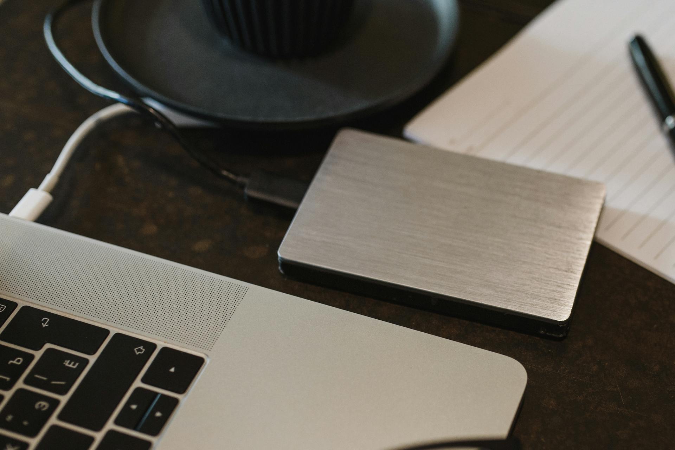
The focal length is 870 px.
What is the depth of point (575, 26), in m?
0.43
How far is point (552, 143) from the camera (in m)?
0.38
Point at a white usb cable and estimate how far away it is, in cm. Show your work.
Position in the image: (51, 178)
Opposite edges: (19, 216), (115, 103)
Size in pixels = sqrt((115 - 19)^2 + (216 - 103)^2) = 148 px
Real size ≈ 6.1 cm
Depth = focal length * real size / size in pixels = 870 * 6.1 / 148 = 35.9 cm
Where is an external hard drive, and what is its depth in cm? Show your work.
Position in the image: (443, 232)
Opposite edges: (297, 210), (586, 254)
Size in pixels = sqrt((586 - 297)^2 + (254 - 210)^2) = 292 px
Real size ≈ 11.0 cm
Depth = focal length * real size / size in pixels = 870 * 11.0 / 292 = 32.8 cm
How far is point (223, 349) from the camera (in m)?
0.30
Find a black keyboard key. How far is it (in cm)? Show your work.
Position in the image: (107, 382)
Opposite edges: (74, 424), (140, 339)
Size in pixels = sqrt((140 - 74)^2 + (424 - 339)^2) = 108 px
Real size ≈ 3.6 cm
Depth = focal length * real size / size in pixels = 870 * 3.6 / 108 = 29.0 cm
